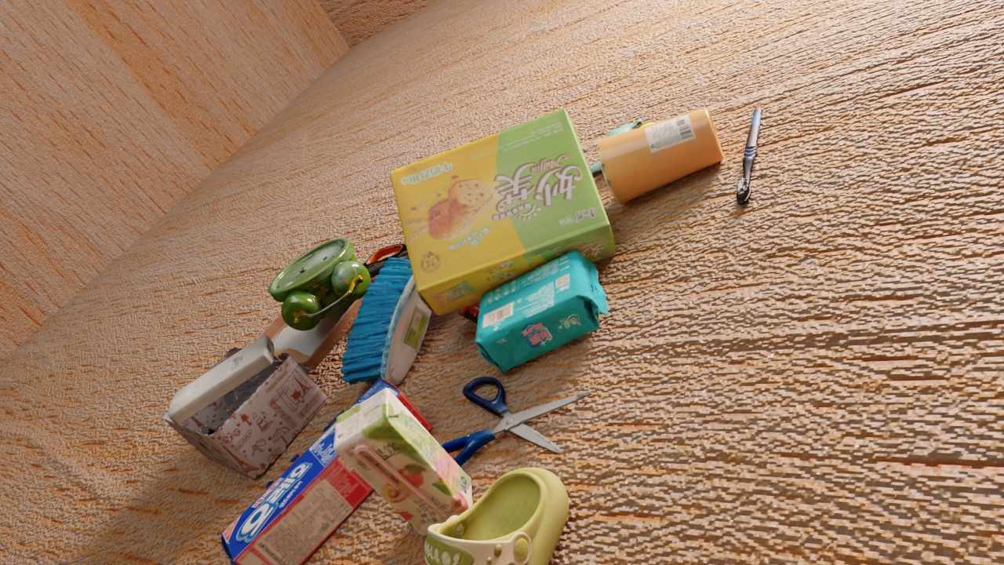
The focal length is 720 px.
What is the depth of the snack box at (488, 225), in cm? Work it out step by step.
Opposite edges: (405, 245), (594, 180)
Real size ≈ 21.3 cm
Apparent size = √((594 − 405)² + (245 − 180)²) = 200 px
Depth = focal length × real size ÷ apparent size = 720 × 21.3 ÷ 200 = 76.7 cm
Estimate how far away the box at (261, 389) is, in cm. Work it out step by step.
Opposite edges: (357, 300), (210, 458)
Real size ≈ 27.2 cm
Apparent size = √((357 − 210)² + (458 − 300)²) = 216 px
Depth = focal length × real size ÷ apparent size = 720 × 27.2 ÷ 216 = 90.7 cm
